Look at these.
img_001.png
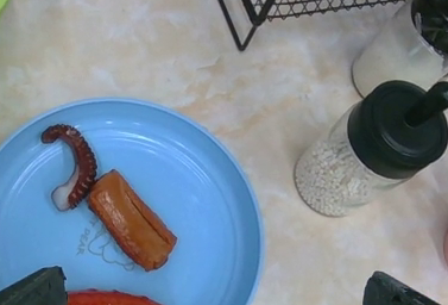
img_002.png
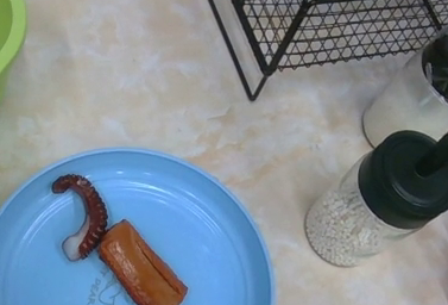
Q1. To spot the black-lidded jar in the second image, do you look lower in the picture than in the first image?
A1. Yes

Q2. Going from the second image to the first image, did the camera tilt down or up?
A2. Down

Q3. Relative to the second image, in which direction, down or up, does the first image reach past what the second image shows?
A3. Down

